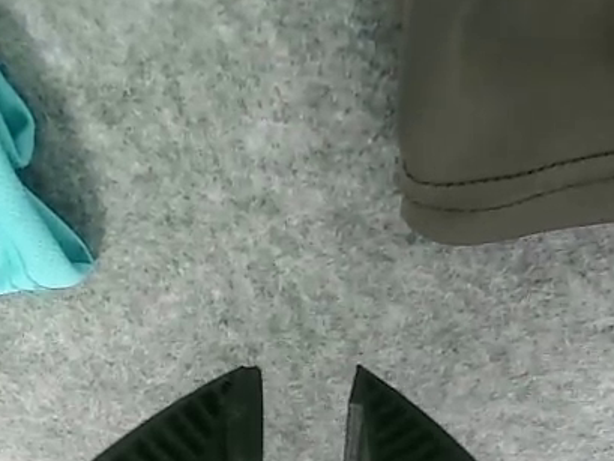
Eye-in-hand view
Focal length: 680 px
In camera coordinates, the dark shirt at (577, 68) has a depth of 13cm.
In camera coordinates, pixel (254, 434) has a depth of 12cm.
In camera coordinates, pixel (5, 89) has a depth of 15cm.
